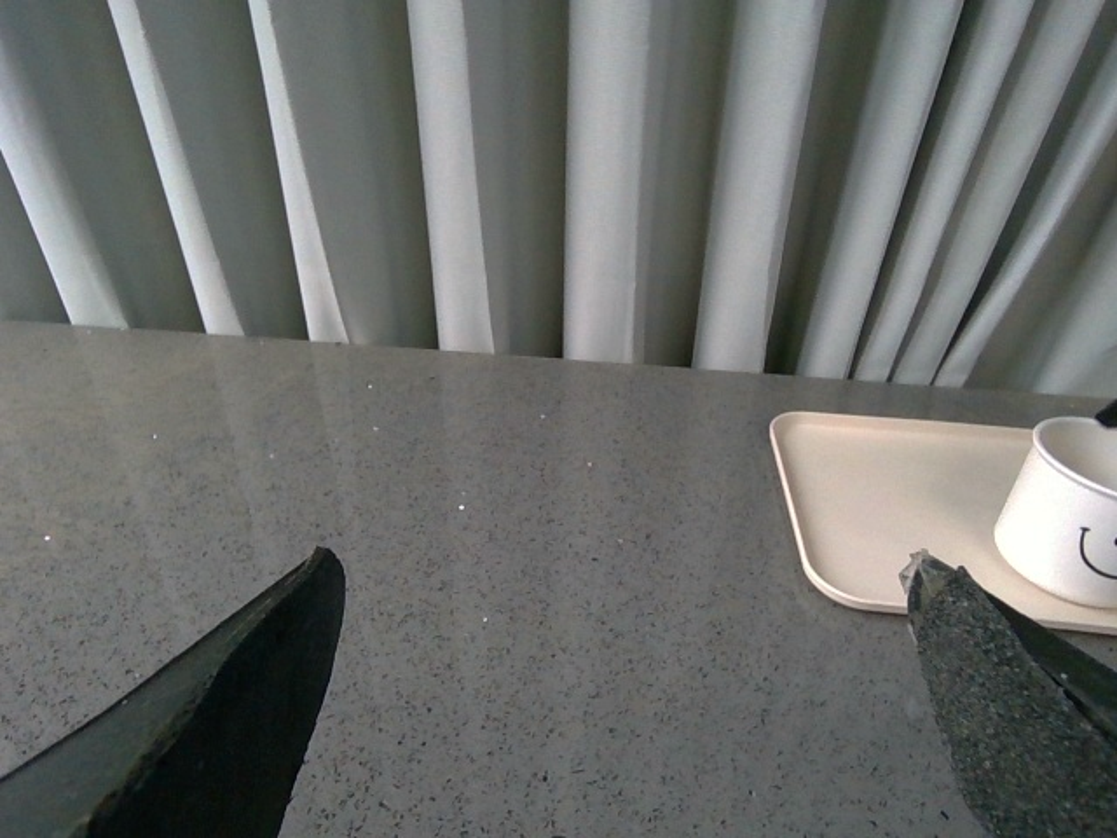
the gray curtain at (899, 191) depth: 0.56 metres
